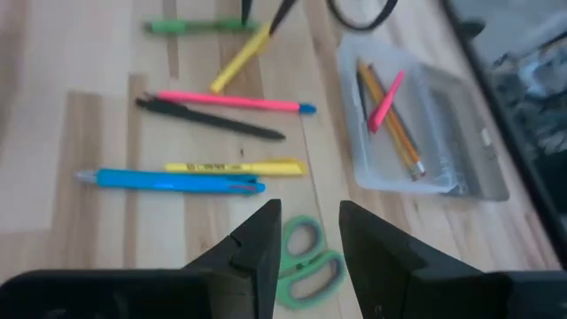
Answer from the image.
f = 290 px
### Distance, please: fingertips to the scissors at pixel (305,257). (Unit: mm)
165 millimeters.

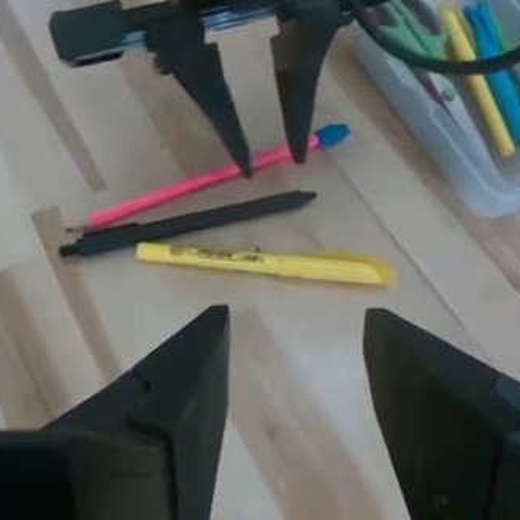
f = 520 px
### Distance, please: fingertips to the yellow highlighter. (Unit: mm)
163 millimeters.

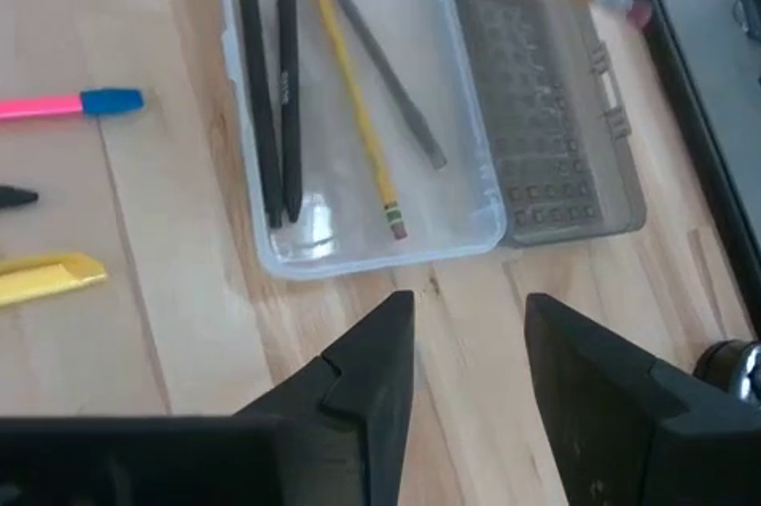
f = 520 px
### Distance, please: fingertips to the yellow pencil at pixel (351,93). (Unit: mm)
215 millimeters.

